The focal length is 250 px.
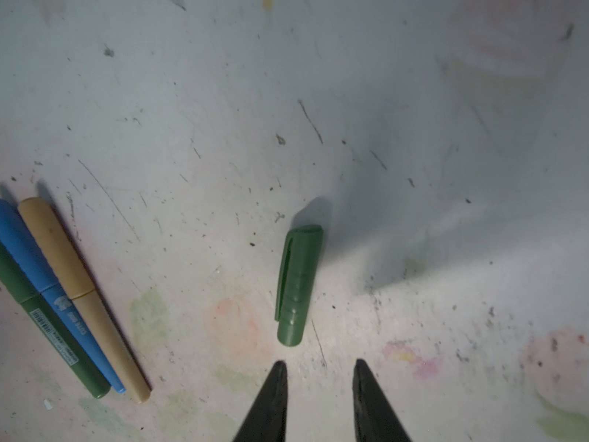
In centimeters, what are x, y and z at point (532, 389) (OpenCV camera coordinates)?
(10.6, 7.0, 10.0)

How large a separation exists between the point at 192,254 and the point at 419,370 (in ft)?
0.43

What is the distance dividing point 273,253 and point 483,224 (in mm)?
92

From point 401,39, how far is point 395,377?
0.14 m

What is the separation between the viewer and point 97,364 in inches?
6.99

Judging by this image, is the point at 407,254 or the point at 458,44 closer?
the point at 458,44

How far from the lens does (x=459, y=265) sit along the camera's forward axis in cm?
9.9

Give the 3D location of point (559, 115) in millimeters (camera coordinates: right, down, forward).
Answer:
(90, -33, 78)

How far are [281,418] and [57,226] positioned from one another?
169mm

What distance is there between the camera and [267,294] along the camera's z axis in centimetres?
13.3

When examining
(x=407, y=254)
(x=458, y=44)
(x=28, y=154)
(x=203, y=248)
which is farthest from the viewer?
(x=28, y=154)

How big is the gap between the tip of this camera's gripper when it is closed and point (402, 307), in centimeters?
4.9

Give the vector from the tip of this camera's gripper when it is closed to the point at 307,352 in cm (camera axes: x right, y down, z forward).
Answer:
(-0.1, 1.4, 4.1)

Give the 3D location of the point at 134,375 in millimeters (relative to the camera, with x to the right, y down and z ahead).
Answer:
(-109, 99, 176)

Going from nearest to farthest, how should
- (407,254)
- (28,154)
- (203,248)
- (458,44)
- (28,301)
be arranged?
(458,44), (407,254), (203,248), (28,154), (28,301)

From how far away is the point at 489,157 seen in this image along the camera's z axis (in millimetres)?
87

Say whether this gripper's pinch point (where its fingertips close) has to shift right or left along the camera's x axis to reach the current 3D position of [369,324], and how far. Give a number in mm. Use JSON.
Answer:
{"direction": "right", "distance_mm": 29}

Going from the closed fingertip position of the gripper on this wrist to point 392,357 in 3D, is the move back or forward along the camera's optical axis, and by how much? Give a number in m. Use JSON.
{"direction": "forward", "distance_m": 0.025}

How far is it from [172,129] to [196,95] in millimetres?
20

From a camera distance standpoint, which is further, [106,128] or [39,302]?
[39,302]

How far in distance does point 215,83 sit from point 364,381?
0.408ft

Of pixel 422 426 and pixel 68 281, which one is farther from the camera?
pixel 68 281

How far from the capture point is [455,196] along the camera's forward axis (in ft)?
0.31

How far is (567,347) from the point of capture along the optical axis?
92 mm

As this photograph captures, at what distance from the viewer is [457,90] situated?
8.6cm

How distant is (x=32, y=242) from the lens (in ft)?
0.56

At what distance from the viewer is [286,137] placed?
0.359ft
